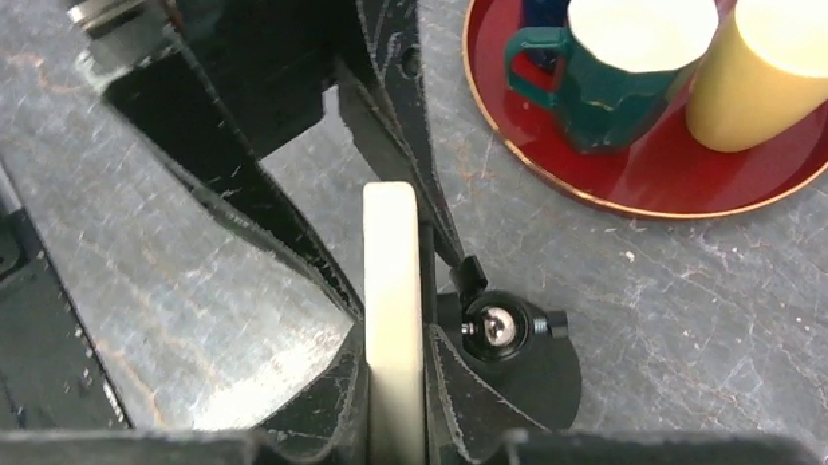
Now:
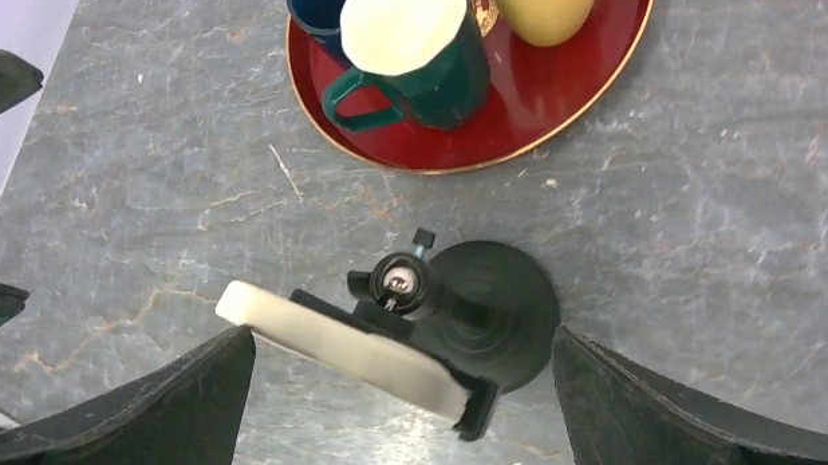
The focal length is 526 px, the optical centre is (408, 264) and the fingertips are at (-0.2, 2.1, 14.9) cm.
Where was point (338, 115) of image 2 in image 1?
[510, 61]
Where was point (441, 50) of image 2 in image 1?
[654, 71]
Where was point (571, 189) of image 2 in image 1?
[643, 273]
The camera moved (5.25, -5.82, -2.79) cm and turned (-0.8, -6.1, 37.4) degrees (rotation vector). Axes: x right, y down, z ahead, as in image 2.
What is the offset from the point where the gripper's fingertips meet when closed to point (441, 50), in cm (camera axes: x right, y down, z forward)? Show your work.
In image 1: (654, 71)
Lens distortion: small
Corrected for the turn = (654, 71) rotated by (0.8, 6.1, -37.4) degrees = (541, -79)
Disparity in y = -79 − 50 = -129 px
Pixels from centre = -79 − 264 = -343 px
Depth = (focal length × move down − pixels from centre × move ahead) ÷ disparity = (526 × (-5.82) − (-343) × (-2.79)) ÷ (-129) = (-3061.32 − 956.97) ÷ (-129) = -4018.29 ÷ (-129) = 31.1 cm
Right of the camera = (x − centre x) × depth ÷ focal length = (441 − 408) × 31.1 ÷ 526 = 2.0 cm
Down from the camera = (y − centre y) × depth ÷ focal length = (50 − 264) × 31.1 ÷ 526 = -12.7 cm
Offset = (right, down, depth) − fingertips = (2.0, -12.7, 31.1) − (-0.2, 2.1, 14.9) = (2.2, -14.8, 16.2) cm
Would the fingertips close on that exact spot? no
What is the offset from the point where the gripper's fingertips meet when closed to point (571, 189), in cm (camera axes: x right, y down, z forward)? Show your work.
In image 1: (643, 273)
Lens distortion: small
Corrected for the turn = (643, 273) rotated by (0.8, 6.1, -37.4) degrees = (662, 96)
Disparity in y = 96 − 189 = -93 px
Pixels from centre = 96 − 264 = -168 px
Depth = (focal length × move down − pixels from centre × move ahead) ÷ disparity = (526 × (-5.82) − (-168) × (-2.79)) ÷ (-93) = (-3061.32 − 468.72) ÷ (-93) = -3530.04 ÷ (-93) = 38.0 cm
Right of the camera = (x − centre x) × depth ÷ focal length = (571 − 408) × 38.0 ÷ 526 = 11.8 cm
Down from the camera = (y − centre y) × depth ÷ focal length = (189 − 264) × 38.0 ÷ 526 = -5.4 cm
Offset = (right, down, depth) − fingertips = (11.8, -5.4, 38.0) − (-0.2, 2.1, 14.9) = (12.0, -7.5, 23.1) cm
Would the fingertips close on that exact spot? no
